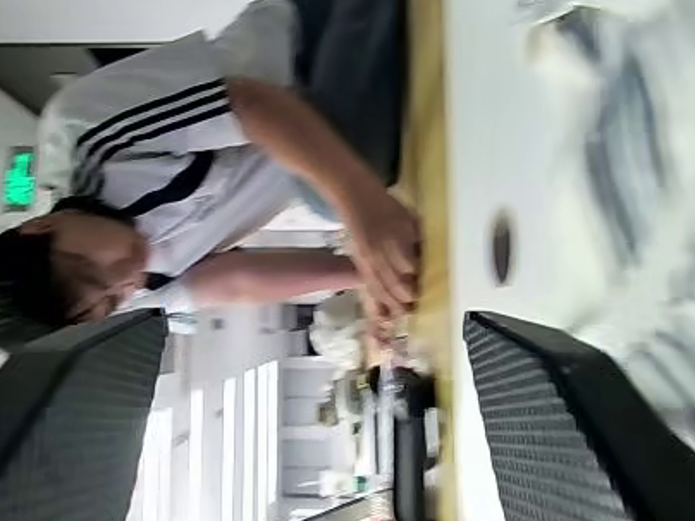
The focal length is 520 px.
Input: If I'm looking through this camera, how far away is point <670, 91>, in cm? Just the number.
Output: 16.0
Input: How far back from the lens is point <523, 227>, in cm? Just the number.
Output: 29.2
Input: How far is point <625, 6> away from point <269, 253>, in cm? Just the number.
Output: 86.9
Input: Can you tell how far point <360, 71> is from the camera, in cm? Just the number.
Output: 77.0
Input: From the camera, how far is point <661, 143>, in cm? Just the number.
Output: 16.1
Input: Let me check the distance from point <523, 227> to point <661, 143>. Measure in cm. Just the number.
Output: 13.2
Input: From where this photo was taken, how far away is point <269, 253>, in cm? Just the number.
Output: 101.1
